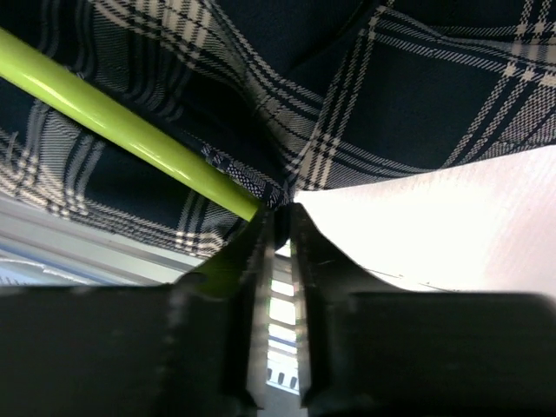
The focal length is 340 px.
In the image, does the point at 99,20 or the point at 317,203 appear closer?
the point at 99,20

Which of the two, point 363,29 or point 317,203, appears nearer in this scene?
point 363,29

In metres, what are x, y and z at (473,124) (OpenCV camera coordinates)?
(0.084, -0.037, 0.147)

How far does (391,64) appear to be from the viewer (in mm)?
139

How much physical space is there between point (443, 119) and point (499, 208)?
0.060m

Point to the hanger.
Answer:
[131,130]

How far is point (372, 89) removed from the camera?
0.476ft

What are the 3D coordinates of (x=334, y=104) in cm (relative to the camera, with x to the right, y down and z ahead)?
(2.4, -4.6, 14.9)

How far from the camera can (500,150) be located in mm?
155

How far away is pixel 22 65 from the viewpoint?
0.121 m

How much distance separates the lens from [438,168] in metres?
0.163

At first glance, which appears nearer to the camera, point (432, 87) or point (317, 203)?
point (432, 87)

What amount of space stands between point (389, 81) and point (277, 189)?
0.216ft

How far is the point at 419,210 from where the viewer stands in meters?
0.182

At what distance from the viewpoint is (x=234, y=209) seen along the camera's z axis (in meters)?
0.152

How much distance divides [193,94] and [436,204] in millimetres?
132

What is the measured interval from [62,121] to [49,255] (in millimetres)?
161

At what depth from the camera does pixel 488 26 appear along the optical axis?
0.127 meters
